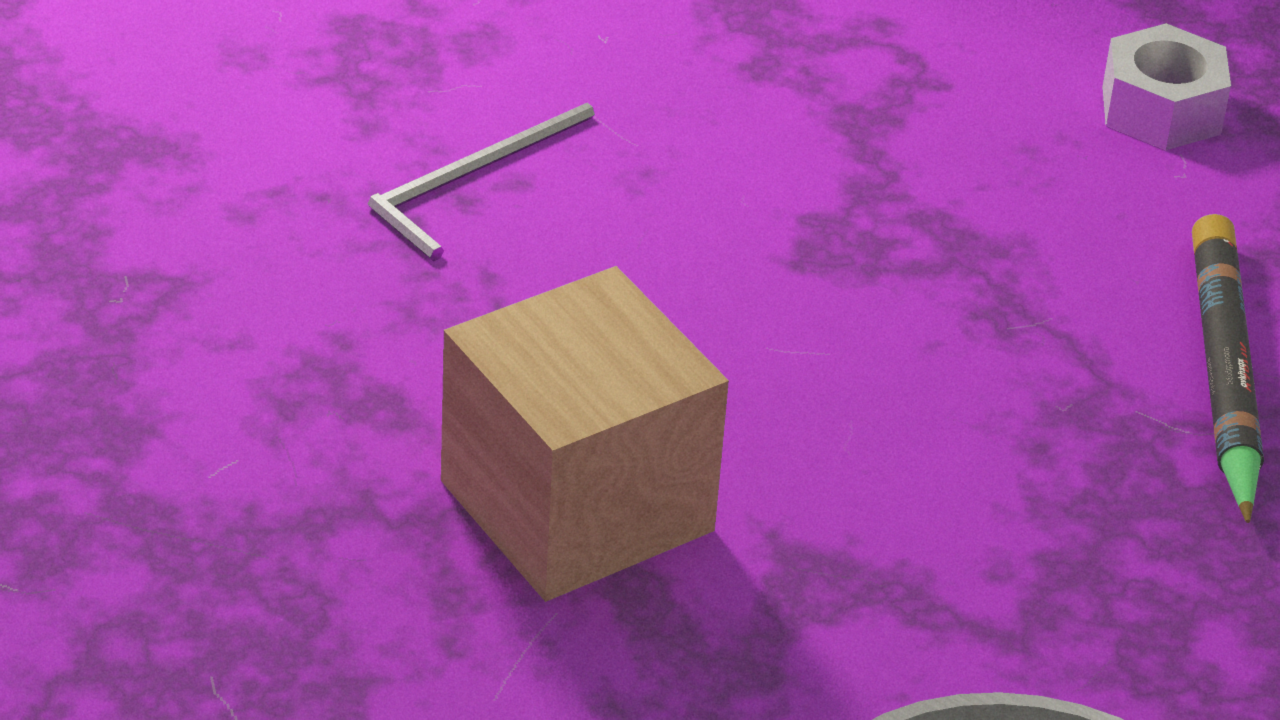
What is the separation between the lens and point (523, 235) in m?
0.894

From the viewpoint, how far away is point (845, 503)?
32.38 inches

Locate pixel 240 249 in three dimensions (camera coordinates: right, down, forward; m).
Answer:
(-0.104, -0.029, 0.884)

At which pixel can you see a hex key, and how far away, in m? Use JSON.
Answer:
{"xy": [463, 169], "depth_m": 0.909}

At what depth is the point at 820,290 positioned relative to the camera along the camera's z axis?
88.3 cm

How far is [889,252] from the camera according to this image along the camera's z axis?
89.7 centimetres

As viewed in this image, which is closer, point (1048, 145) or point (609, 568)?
point (609, 568)

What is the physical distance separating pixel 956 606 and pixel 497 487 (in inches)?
4.38

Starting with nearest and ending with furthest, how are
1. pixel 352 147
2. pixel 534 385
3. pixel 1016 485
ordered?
pixel 534 385
pixel 1016 485
pixel 352 147

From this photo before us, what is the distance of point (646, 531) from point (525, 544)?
0.029 metres

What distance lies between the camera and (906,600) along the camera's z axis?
798 mm

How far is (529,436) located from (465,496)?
48 millimetres

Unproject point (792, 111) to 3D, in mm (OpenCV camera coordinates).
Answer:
(42, -69, 942)

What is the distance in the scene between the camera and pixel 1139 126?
93.7 centimetres

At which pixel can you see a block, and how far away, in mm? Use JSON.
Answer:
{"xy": [581, 431], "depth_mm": 766}

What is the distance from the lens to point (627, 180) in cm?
91.4

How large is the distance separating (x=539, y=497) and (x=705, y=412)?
0.044 meters

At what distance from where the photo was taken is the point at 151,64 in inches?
37.11

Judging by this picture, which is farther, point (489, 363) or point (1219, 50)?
point (1219, 50)
